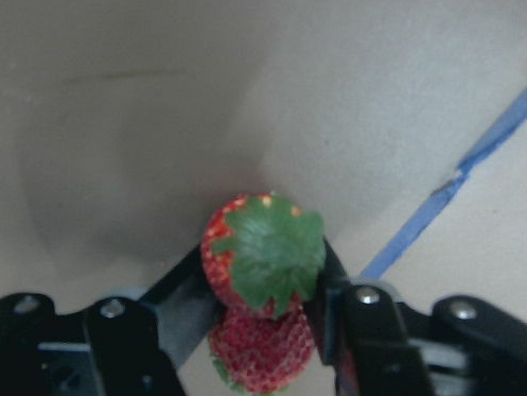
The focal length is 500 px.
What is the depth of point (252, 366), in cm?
13.8
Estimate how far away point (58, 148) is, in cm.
11.0
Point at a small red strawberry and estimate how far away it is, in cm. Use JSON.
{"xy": [263, 252], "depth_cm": 12.4}
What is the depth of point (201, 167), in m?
0.12
